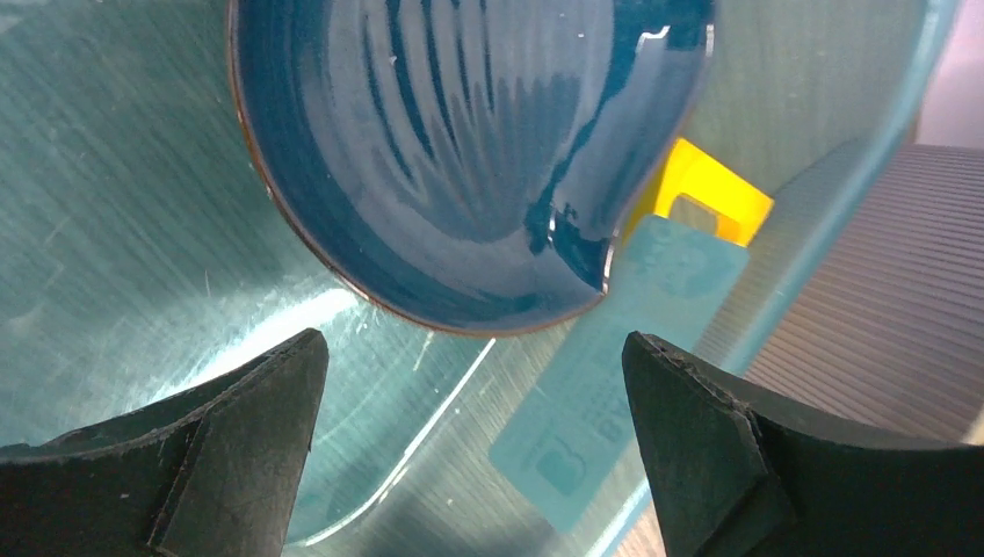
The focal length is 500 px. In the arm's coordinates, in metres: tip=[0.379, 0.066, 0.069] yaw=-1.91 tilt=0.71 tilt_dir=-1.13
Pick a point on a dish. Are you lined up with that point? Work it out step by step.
Dish: at (460, 124)
Where the gripper would land, going straight down: (406, 280)
Gap right in the picture: about 0.019 m
Gap up in the picture: about 0.058 m
Picture right, in the arm's axes = (cos(yaw), sin(yaw)) = (cos(-1.91), sin(-1.91)) = (-0.333, -0.943)
Picture up, in the arm's axes = (-sin(yaw), cos(yaw)) = (0.943, -0.333)
Move = gap right * picture right + gap up * picture up = 0.019 * (-0.333, -0.943) + 0.058 * (0.943, -0.333) = (0.048, -0.037) m
Target = tip + move = (0.379, 0.066) + (0.048, -0.037) = (0.427, 0.029) m
Length of the move = sqrt(0.048^2 + (-0.037)^2) = 0.061 m
Lined up (within 0.02 m)? 0.061 >= 0.02, so no
